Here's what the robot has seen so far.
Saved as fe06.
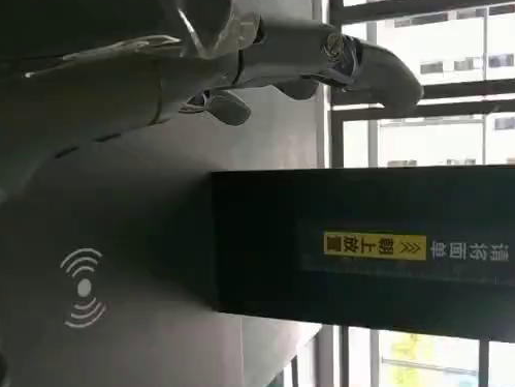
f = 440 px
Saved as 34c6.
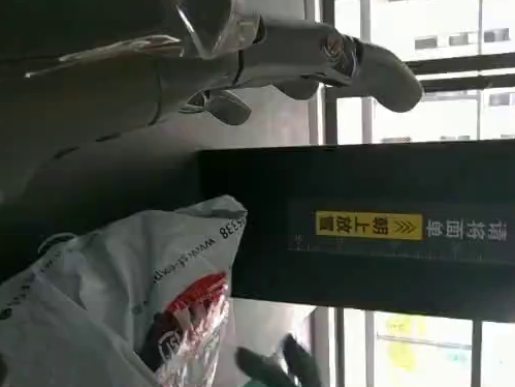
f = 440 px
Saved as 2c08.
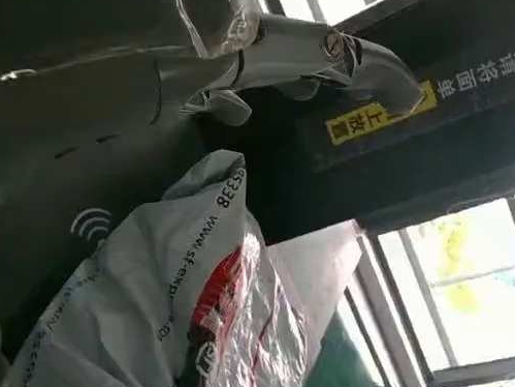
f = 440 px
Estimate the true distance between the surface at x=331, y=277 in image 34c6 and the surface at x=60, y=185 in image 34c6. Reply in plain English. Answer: 23 centimeters
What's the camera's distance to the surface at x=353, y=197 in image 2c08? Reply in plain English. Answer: The depth is 39 centimeters.
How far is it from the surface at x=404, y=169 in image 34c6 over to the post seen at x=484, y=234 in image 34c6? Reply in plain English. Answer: 8 centimeters
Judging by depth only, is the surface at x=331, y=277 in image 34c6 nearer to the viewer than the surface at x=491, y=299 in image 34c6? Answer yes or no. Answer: no
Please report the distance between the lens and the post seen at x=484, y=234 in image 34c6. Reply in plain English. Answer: I'd estimate 32 centimeters.
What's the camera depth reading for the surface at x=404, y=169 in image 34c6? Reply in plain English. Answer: About 35 centimeters.
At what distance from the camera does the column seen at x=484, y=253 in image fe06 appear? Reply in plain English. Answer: Close to 34 centimeters.
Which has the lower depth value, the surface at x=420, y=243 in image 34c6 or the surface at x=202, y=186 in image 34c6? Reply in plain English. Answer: The surface at x=420, y=243 in image 34c6, by the look of it.
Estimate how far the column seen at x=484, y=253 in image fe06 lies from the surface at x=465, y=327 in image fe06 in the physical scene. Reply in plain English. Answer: It comes to 6 centimeters.
